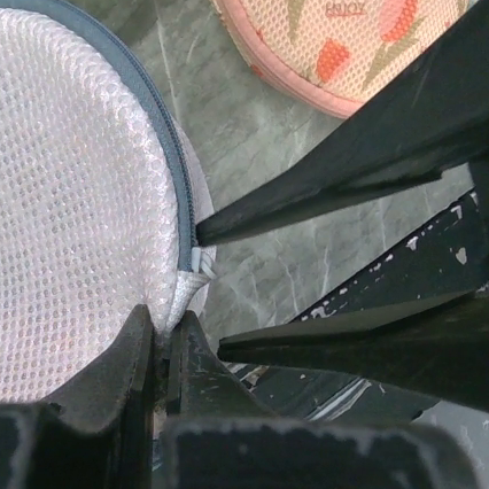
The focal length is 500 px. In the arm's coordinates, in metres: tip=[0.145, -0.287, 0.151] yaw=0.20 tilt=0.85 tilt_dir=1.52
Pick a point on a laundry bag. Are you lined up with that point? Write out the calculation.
Laundry bag: at (26, 200)
Going straight down, the gripper lands at: (113, 271)
Gap right in the picture ≈ -0.042 m
Gap up in the picture ≈ 0.035 m
Picture right, in the arm's axes = (cos(yaw), sin(yaw)) = (cos(0.20), sin(0.20)) = (0.980, 0.199)
Picture up, in the arm's axes = (-sin(yaw), cos(yaw)) = (-0.199, 0.980)
Move = gap right × picture right + gap up × picture up = -0.042 × (0.980, 0.199) + 0.035 × (-0.199, 0.980) = (-0.048, 0.026) m
Goal = tip + move = (0.145, -0.287) + (-0.048, 0.026) = (0.097, -0.261) m
Distance to move = √((-0.048)² + 0.026²) = 0.055 m
Lined up (within 0.02 m)? 0.055 ≥ 0.02, so no
